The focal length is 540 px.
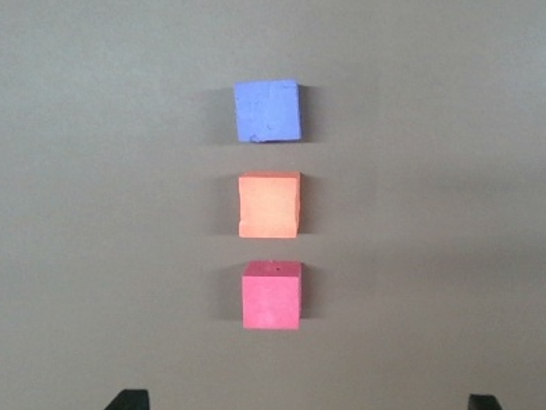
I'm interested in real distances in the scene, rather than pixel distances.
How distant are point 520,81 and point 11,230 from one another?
0.595 metres

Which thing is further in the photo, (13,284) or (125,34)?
(13,284)

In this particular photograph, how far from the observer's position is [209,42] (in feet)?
1.953

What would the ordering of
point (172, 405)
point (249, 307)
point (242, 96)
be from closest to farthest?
point (242, 96)
point (249, 307)
point (172, 405)

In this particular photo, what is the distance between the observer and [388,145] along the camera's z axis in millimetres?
595

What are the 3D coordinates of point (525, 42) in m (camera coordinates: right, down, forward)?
(0.277, -0.179, 0.562)

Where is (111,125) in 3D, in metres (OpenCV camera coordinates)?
(-0.174, -0.086, 0.619)

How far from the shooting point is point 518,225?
1.949 feet

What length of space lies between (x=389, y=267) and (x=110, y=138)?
34.5cm

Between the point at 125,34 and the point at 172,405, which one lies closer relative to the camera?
the point at 125,34

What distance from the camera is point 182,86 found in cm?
60.6

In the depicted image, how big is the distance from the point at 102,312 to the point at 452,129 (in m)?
0.455

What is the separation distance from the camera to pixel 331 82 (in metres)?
0.590

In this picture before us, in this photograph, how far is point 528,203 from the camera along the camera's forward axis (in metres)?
0.589

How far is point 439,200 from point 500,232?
0.083 m

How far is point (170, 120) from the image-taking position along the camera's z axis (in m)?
0.613

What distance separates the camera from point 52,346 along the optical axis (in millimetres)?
668

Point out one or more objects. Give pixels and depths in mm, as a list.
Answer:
- orange block [271, 203]: 565 mm
- purple-blue cube [268, 111]: 544 mm
- pinkish-red cube [274, 296]: 574 mm
